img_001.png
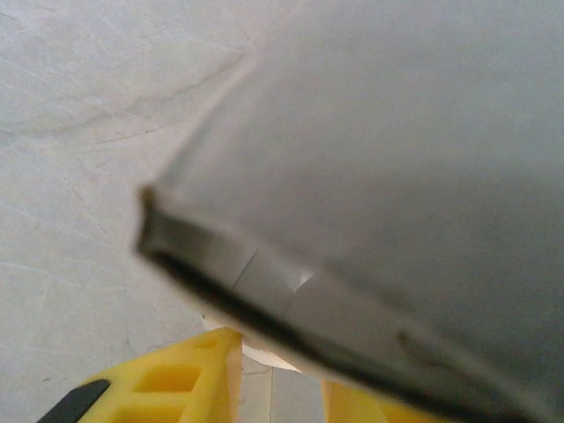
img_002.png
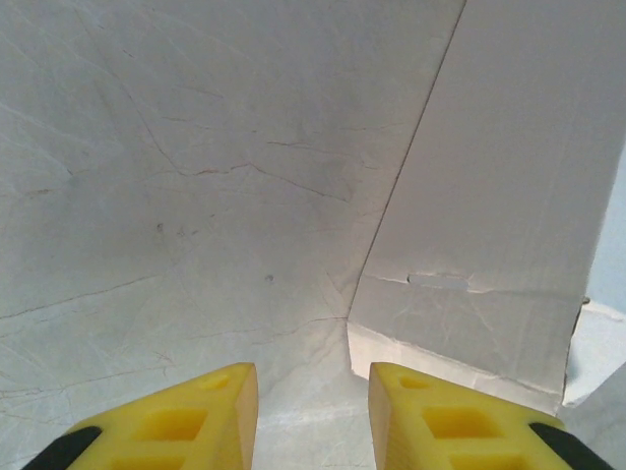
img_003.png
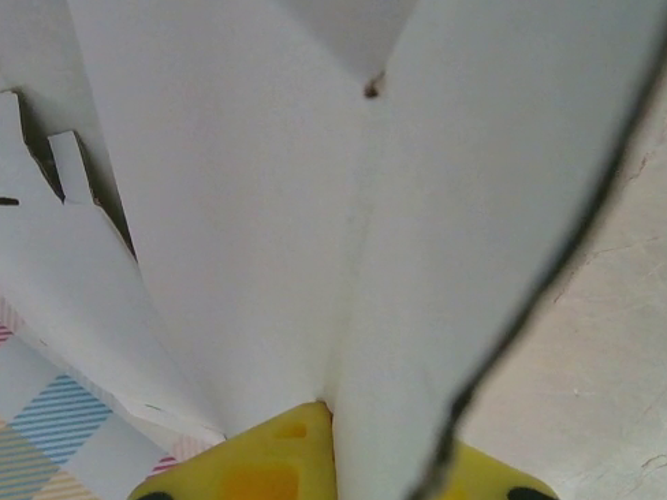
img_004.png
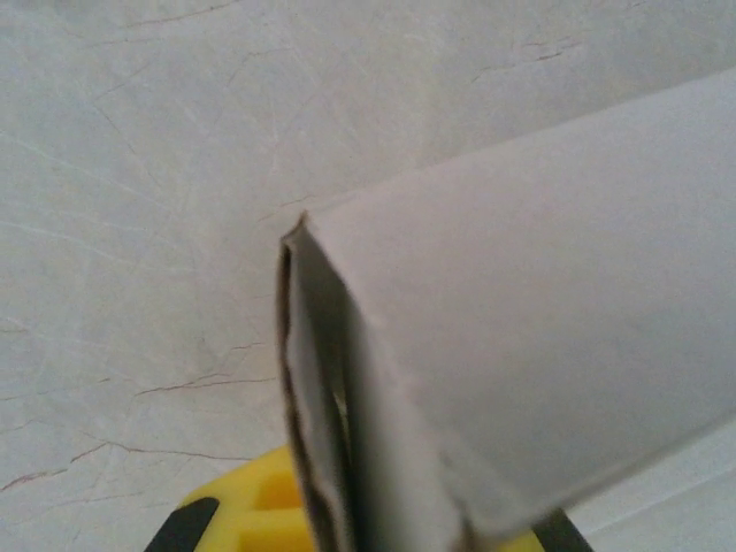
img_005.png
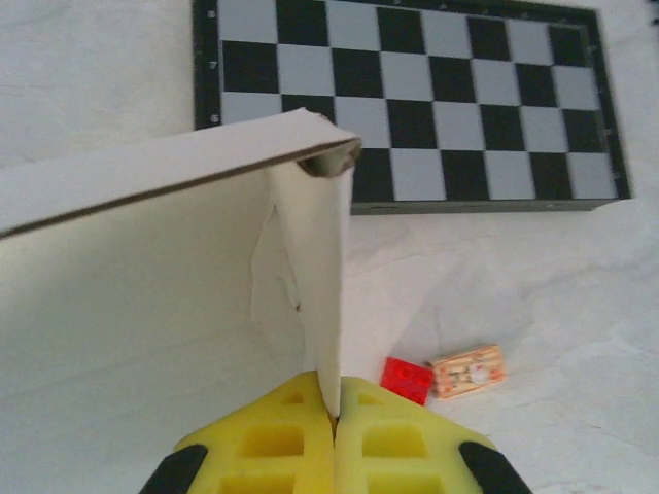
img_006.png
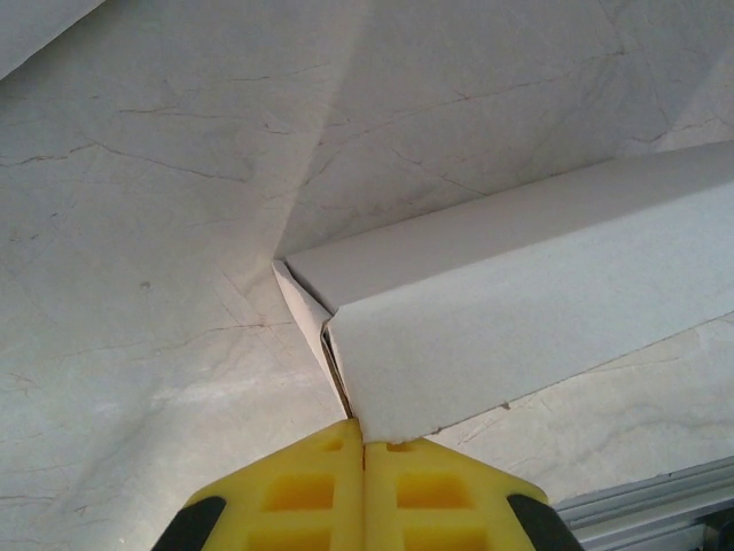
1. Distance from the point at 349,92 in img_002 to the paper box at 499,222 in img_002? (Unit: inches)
About 4.9 in
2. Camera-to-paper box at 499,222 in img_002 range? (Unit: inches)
About 6.0 in
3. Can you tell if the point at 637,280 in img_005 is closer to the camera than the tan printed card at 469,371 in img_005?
No
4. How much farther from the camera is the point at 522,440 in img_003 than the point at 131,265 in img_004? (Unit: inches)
3.9 in
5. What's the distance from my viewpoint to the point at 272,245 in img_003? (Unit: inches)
About 8.2 in
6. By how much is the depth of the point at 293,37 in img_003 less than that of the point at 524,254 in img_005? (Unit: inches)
8.3 in
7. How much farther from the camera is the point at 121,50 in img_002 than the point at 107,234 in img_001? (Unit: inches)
1.8 in
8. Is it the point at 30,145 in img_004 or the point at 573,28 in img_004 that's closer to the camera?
The point at 30,145 in img_004
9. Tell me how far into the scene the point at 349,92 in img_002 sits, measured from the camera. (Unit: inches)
About 9.2 in
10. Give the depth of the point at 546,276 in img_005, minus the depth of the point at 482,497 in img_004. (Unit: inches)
11.6 in
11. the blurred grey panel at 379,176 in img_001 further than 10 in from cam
No
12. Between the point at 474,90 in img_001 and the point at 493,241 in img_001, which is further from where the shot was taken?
The point at 474,90 in img_001
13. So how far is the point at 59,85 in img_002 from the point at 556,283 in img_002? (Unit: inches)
About 8.3 in
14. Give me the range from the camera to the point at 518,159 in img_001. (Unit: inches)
About 6.7 in
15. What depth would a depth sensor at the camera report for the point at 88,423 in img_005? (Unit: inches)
About 9.8 in
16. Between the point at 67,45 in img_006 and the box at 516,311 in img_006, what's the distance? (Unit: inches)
About 7.4 in
